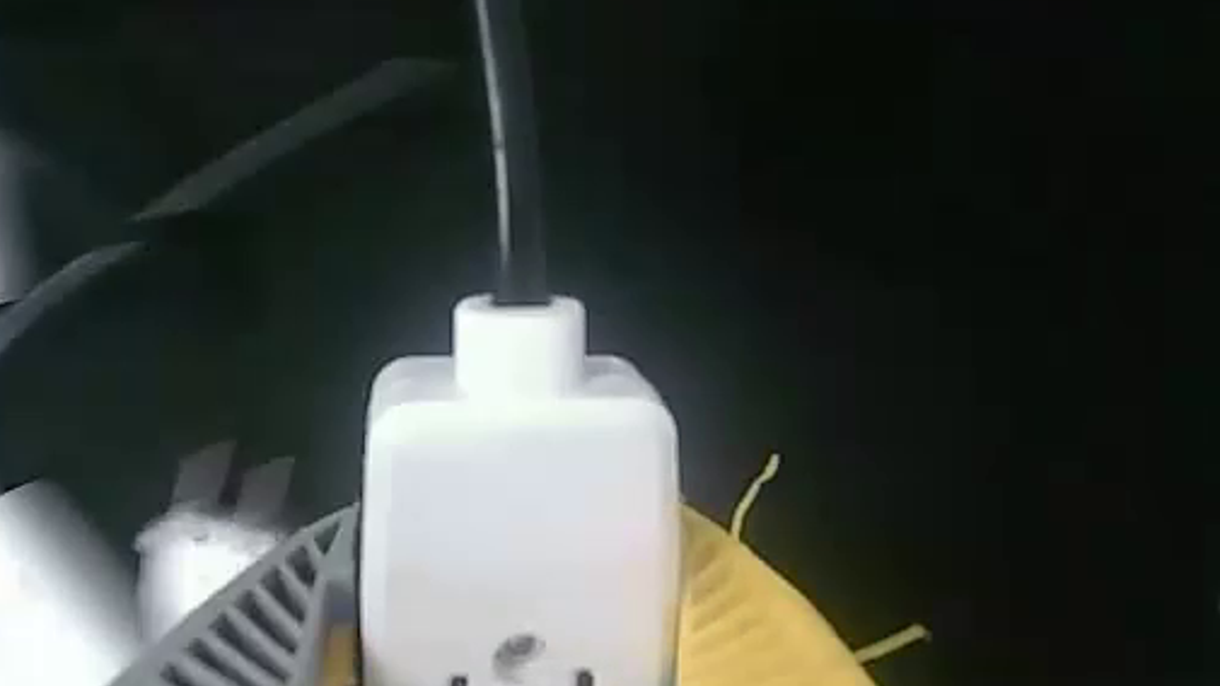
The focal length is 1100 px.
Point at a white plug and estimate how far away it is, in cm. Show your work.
Location: (523, 479)
Endpoints: (361, 584), (677, 584)
Span in the image = 677 − 361 = 316 px
Actual span ≈ 3.3 cm
Distance = focal length × actual span ÷ span in the image = 1100 × 3.3 ÷ 316 = 11.5 cm
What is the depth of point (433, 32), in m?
0.226
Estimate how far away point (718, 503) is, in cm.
23.7
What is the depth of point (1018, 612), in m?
0.241
